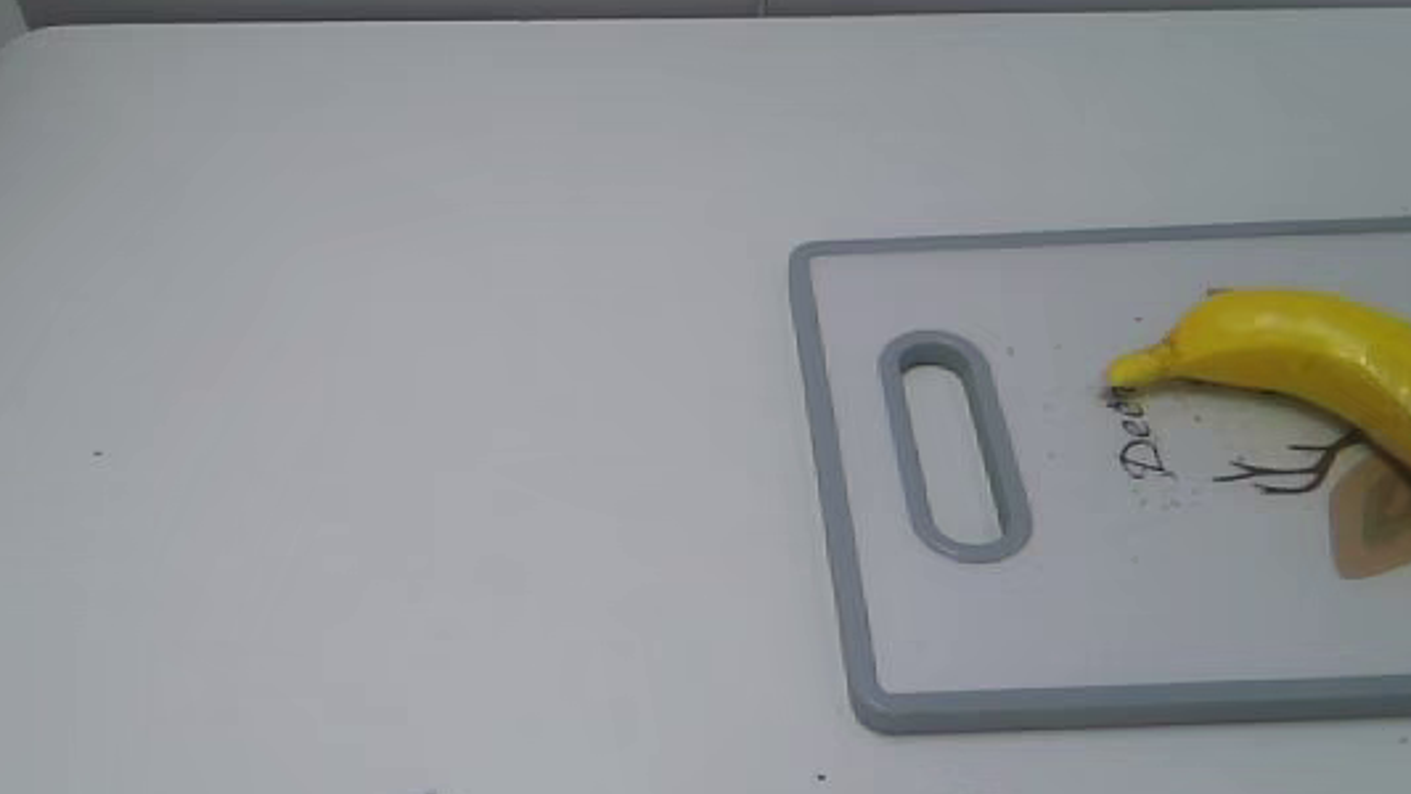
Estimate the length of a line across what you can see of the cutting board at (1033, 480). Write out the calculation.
Real size: about 19.5 cm
Edge pixels: (820, 488), (1397, 467)
Size in the image = sqrt((1397 - 820)^2 + (488 - 467)^2) = 577 px
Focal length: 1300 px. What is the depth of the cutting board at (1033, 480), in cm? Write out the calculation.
Depth = focal length * real size / size in the image = 1300 * 19.5 / 577 = 43.9 cm
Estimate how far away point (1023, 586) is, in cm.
41.5
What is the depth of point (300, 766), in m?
0.384
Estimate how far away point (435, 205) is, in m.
0.557
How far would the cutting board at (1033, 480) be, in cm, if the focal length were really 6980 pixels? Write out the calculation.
Depth = focal length * real size / size in the image = 6980 * 19.5 / 577 = 235.9 cm
